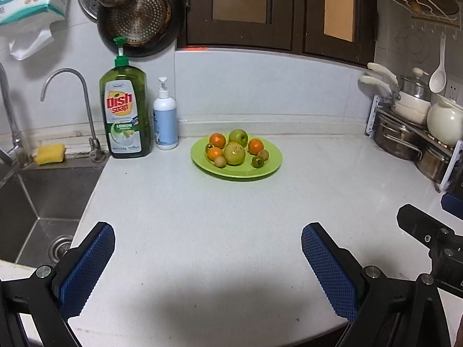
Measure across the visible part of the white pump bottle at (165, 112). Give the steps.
True span ≈ 5.9 cm
Endpoints: (153, 114), (177, 112)
Span in the image = √((177 - 153)² + (114 - 112)²) = 24 px
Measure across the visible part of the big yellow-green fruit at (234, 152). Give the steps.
True span ≈ 5.2 cm
Endpoints: (234, 142), (234, 165)
Span in the image = 165 - 142 = 23 px
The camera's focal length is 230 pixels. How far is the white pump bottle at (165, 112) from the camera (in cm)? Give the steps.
Distance from the camera = focal length × true span / span in the image = 230 × 5.9 / 24 = 56.5 cm
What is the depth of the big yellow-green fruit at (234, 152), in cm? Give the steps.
Distance from the camera = focal length × true span / span in the image = 230 × 5.2 / 23 = 52.0 cm
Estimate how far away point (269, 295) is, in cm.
24.4
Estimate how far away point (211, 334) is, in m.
0.200
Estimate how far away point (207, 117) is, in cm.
65.6
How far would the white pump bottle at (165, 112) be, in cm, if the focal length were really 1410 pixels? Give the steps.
Distance from the camera = focal length × true span / span in the image = 1410 × 5.9 / 24 = 346.6 cm
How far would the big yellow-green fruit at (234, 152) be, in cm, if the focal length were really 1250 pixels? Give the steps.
Distance from the camera = focal length × true span / span in the image = 1250 × 5.2 / 23 = 282.6 cm
